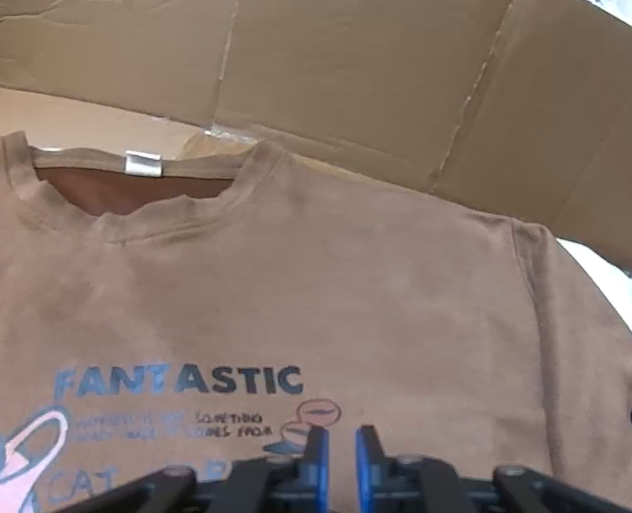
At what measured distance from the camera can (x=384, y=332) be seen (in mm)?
238

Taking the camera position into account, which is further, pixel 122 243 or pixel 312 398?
pixel 122 243

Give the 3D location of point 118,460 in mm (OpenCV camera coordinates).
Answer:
(-78, 76, 160)

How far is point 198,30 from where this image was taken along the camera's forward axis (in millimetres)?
344

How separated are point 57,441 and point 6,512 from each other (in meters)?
0.04

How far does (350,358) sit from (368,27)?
0.24m

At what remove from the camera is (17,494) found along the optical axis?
138 mm

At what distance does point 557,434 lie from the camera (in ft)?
0.68

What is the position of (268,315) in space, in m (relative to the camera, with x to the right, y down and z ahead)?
(-0.023, 0.029, 0.229)

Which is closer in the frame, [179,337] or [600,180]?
[179,337]

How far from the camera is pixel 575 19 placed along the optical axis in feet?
0.88

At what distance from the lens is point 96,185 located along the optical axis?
0.871ft

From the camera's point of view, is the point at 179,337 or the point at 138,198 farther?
the point at 138,198

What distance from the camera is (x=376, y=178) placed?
386 millimetres

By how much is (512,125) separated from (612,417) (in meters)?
0.22

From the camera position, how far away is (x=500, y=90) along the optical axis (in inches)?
12.56

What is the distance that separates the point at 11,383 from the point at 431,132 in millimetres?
324
